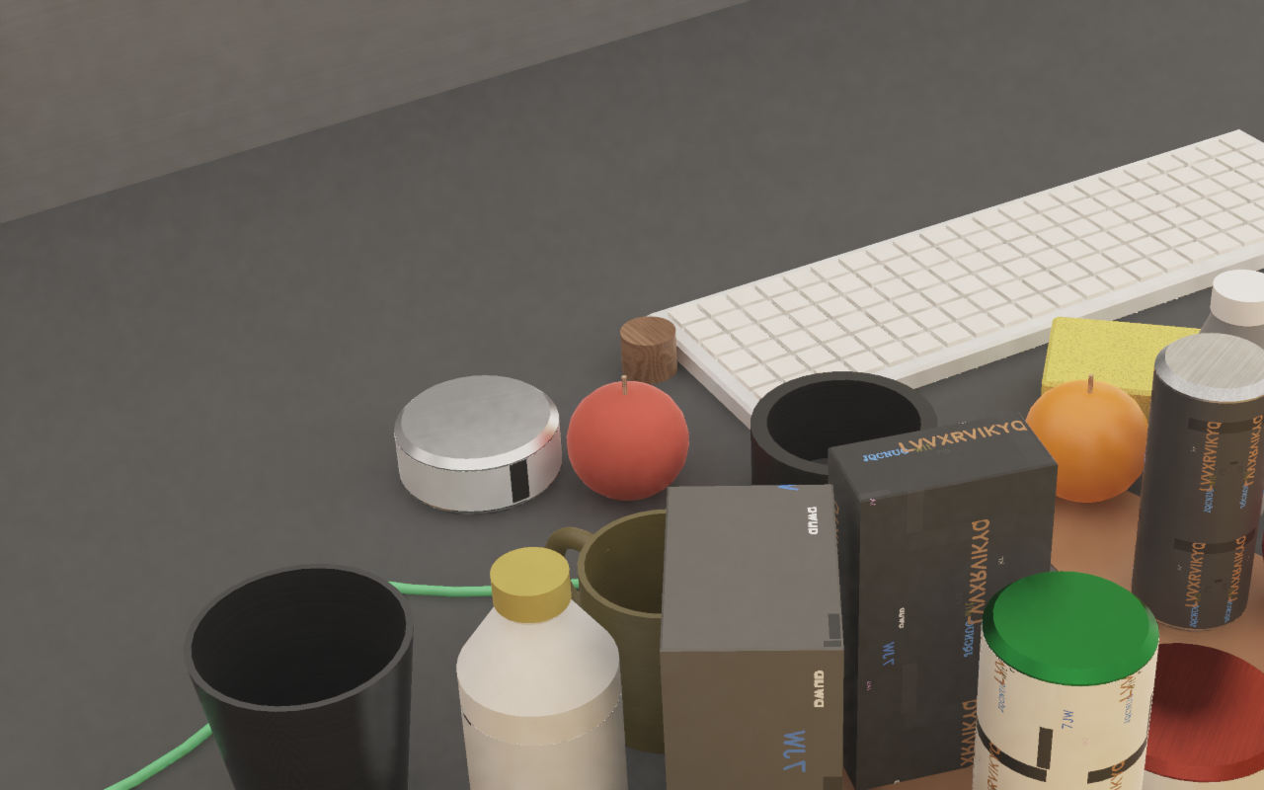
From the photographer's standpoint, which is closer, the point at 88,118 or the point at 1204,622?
the point at 1204,622

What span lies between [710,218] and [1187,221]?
28.9cm

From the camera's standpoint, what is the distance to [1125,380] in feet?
3.578

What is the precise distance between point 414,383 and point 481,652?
1.297 feet

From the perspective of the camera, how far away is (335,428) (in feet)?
3.798

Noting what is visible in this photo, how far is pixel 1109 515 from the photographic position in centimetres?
106.0

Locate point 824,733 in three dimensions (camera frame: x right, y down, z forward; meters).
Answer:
(0.070, 0.123, 0.774)

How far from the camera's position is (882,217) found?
4.349 ft

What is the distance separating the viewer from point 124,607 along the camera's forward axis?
3.396 ft

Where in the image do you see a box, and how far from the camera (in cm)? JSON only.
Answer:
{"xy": [751, 639], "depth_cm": 75.8}

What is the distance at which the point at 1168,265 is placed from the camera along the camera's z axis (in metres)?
1.228

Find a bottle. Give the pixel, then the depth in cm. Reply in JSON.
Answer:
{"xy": [540, 685], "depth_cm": 80.4}

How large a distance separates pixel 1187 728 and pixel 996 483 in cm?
14.1

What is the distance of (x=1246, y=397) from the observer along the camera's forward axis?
0.909 m

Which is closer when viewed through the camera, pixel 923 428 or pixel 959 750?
pixel 959 750

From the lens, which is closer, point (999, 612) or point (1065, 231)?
point (999, 612)

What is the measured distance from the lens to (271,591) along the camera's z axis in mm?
884

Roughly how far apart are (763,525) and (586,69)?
30.45 inches

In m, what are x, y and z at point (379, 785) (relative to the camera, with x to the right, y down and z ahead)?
(-0.101, 0.157, 0.858)
